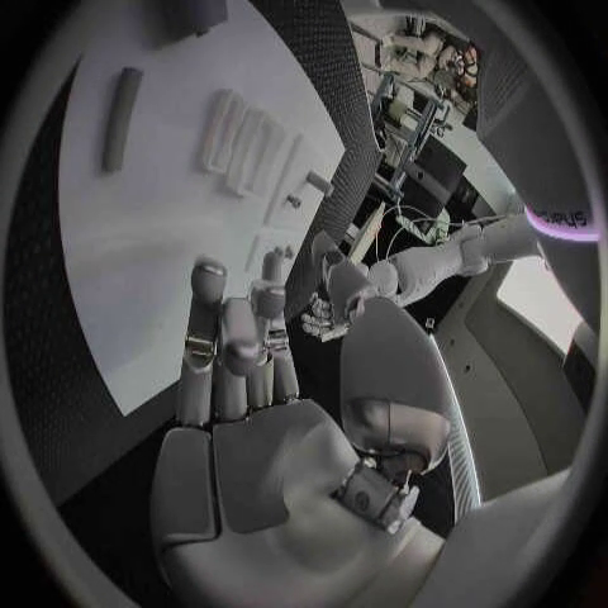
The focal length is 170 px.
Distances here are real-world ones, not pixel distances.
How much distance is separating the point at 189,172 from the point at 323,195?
280 millimetres

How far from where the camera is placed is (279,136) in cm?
15.6

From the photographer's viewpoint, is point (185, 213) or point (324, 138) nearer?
point (185, 213)

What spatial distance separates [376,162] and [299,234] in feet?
1.38

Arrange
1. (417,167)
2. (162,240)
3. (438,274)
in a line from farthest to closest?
1. (417,167)
2. (438,274)
3. (162,240)

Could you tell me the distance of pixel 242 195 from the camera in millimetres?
170

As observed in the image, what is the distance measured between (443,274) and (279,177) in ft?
1.43

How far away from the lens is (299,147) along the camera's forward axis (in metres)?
0.19

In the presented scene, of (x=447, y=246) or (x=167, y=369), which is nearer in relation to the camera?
(x=167, y=369)

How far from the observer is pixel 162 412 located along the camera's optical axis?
0.24m

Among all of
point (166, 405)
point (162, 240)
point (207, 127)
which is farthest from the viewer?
point (166, 405)

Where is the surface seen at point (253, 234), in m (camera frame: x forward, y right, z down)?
(0.226, -0.064, -0.077)

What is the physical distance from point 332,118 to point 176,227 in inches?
10.19

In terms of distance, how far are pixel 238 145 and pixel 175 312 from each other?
0.17 metres

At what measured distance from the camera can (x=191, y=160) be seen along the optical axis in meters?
0.10

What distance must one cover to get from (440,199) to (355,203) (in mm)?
793

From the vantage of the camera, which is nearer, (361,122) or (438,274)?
(361,122)

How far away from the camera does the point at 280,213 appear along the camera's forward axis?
240 mm

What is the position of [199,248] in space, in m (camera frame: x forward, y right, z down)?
(0.162, -0.109, -0.047)

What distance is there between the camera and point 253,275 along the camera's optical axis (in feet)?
0.93

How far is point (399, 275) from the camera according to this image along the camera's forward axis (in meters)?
0.37

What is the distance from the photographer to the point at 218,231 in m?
0.17

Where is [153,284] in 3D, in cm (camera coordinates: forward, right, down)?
(13.2, -14.5, -1.5)
